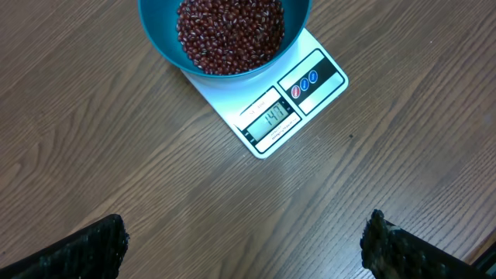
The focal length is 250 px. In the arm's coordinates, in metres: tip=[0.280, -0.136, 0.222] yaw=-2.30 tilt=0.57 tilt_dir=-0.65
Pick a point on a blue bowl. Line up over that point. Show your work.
Blue bowl: pixel (159, 15)
Where the gripper would land: (257, 185)
Error right in the image ≈ -0.104 m
Error up in the image ≈ 0.184 m
Image right, in the arm's axes = (cos(yaw), sin(yaw)) = (cos(-2.30), sin(-2.30)) = (-0.666, -0.746)
Image up, in the arm's axes = (-sin(yaw), cos(yaw)) = (0.746, -0.666)
Move = error right × image right + error up × image up = -0.104 × (-0.666, -0.746) + 0.184 × (0.746, -0.666) = (0.207, -0.045) m
Target = tip + move = (0.280, -0.136) + (0.207, -0.045) = (0.487, -0.181) m
Distance to move = √(0.207² + (-0.045)²) = 0.212 m
Already lined up (within 0.02 m)? 0.212 ≥ 0.02, so no
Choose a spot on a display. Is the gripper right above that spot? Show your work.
Display: pixel (274, 115)
Where the gripper would land: (257, 185)
Error right in the image ≈ 0.021 m
Error up in the image ≈ 0.087 m
Image right, in the arm's axes = (cos(yaw), sin(yaw)) = (cos(-2.30), sin(-2.30)) = (-0.666, -0.746)
Image up, in the arm's axes = (-sin(yaw), cos(yaw)) = (0.746, -0.666)
Move = error right × image right + error up × image up = 0.021 × (-0.666, -0.746) + 0.087 × (0.746, -0.666) = (0.051, -0.074) m
Target = tip + move = (0.280, -0.136) + (0.051, -0.074) = (0.331, -0.210) m
Distance to move = √(0.051² + (-0.074)²) = 0.090 m
Lined up (within 0.02 m)? 0.090 ≥ 0.02, so no
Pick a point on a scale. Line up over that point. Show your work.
Scale: pixel (266, 101)
Where the gripper would land: (257, 185)
Error right in the image ≈ 0.011 m
Error up in the image ≈ 0.104 m
Image right, in the arm's axes = (cos(yaw), sin(yaw)) = (cos(-2.30), sin(-2.30)) = (-0.666, -0.746)
Image up, in the arm's axes = (-sin(yaw), cos(yaw)) = (0.746, -0.666)
Move = error right × image right + error up × image up = 0.011 × (-0.666, -0.746) + 0.104 × (0.746, -0.666) = (0.070, -0.077) m
Target = tip + move = (0.280, -0.136) + (0.070, -0.077) = (0.350, -0.213) m
Distance to move = √(0.070² + (-0.077)²) = 0.104 m
Already lined up (within 0.02 m)? 0.104 ≥ 0.02, so no
